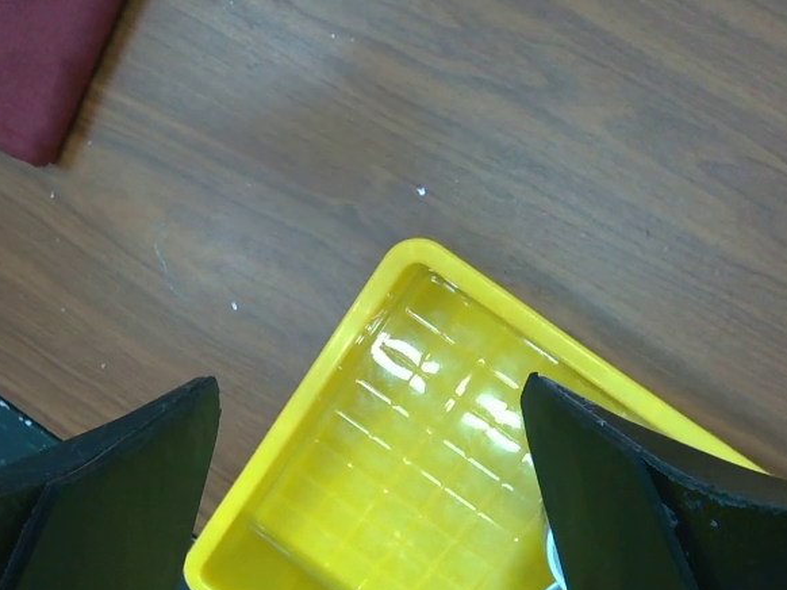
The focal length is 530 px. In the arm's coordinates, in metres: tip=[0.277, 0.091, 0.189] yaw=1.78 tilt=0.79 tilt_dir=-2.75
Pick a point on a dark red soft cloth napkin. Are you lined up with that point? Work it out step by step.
Dark red soft cloth napkin: at (26, 49)
Spot straight below the gripper: (427, 321)
Gap right in the image ≈ -0.244 m
Gap up in the image ≈ 0.166 m
Image right, in the arm's axes = (cos(yaw), sin(yaw)) = (cos(1.78), sin(1.78)) = (-0.208, 0.978)
Image up, in the arm's axes = (-sin(yaw), cos(yaw)) = (-0.978, -0.208)
Move = gap right × image right + gap up × image up = -0.244 × (-0.208, 0.978) + 0.166 × (-0.978, -0.208) = (-0.112, -0.273) m
Target = tip + move = (0.277, 0.091) + (-0.112, -0.273) = (0.165, -0.182) m
Distance to move = √((-0.112)² + (-0.273)²) = 0.295 m
Lined up (within 0.02 m)? 0.295 ≥ 0.02, so no
